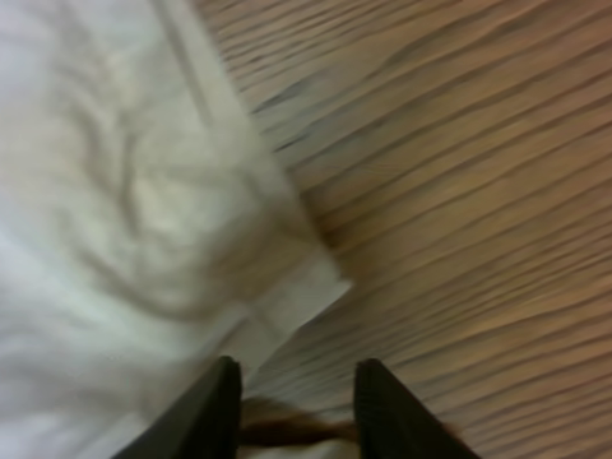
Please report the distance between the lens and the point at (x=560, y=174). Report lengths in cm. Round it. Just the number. 17
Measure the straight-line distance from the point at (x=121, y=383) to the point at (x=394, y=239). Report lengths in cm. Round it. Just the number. 13
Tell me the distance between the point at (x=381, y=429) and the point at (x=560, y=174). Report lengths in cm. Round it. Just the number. 15
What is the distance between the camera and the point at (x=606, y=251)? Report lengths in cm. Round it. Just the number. 17
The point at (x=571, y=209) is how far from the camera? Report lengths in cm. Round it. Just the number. 17
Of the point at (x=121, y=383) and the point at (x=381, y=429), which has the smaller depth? point at (x=381, y=429)
